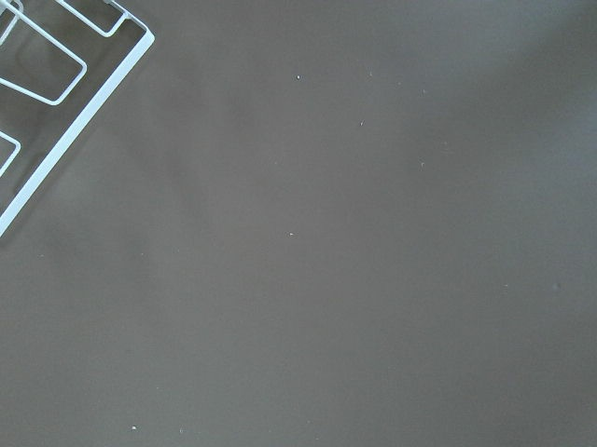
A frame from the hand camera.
Depth of the point at <502, 311> from the viewer?
Approx. 34.5 centimeters
Find the depth of the point at <144, 426>.
Approx. 35.2 centimeters
What depth does the camera see the point at <474, 296> at?
Approx. 34.7 centimeters
Is the point at <26, 70> more than 80 centimeters from where the picture was taken?
No
